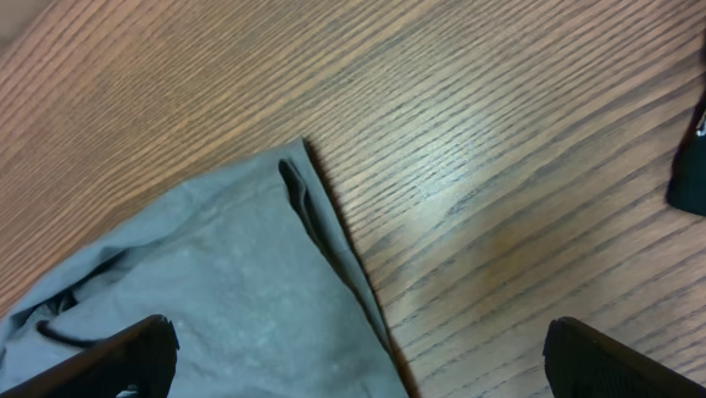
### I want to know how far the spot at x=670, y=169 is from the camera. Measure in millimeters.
168

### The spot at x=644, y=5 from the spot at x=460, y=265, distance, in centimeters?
14.4

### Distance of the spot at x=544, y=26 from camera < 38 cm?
yes

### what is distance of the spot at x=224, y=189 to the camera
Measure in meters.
0.229

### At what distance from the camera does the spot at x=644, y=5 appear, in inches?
6.7

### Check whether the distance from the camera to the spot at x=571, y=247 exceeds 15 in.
no

